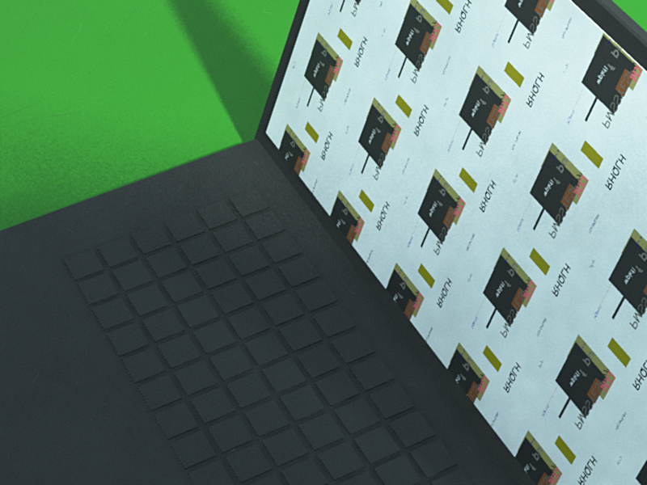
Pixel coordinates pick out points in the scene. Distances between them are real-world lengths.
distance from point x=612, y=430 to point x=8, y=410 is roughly 283 mm
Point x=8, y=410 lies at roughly 727 mm from the camera.
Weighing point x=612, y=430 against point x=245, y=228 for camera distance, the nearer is point x=612, y=430.
